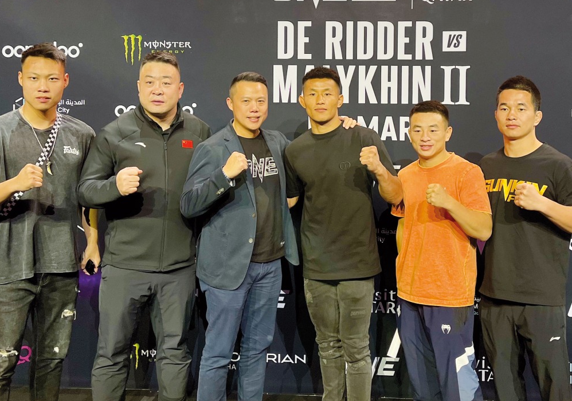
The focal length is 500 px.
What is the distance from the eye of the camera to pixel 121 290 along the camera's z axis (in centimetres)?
248

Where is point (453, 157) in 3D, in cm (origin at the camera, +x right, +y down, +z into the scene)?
(82, -21, 247)

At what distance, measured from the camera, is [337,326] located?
8.57ft

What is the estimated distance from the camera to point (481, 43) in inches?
121

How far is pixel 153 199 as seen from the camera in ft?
8.29

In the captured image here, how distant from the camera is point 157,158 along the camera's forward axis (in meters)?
2.54

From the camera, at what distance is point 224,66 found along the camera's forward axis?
320cm

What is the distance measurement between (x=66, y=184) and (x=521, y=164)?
2.27 meters

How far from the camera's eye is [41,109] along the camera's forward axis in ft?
8.19

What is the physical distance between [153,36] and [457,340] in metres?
2.53

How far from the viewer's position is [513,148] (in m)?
2.52

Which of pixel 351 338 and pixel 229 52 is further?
pixel 229 52

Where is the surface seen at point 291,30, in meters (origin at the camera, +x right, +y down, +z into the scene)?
(0.03, -1.06, 3.17)

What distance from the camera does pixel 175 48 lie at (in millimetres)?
3213

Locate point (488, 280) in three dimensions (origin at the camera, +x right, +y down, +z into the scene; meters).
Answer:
(1.02, 0.41, 2.52)

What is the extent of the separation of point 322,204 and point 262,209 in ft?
1.01

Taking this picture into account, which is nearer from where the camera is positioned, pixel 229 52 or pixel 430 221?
pixel 430 221

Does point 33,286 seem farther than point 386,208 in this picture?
No

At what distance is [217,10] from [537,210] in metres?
2.21

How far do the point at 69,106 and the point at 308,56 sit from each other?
158 centimetres

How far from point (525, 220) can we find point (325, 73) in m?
1.23
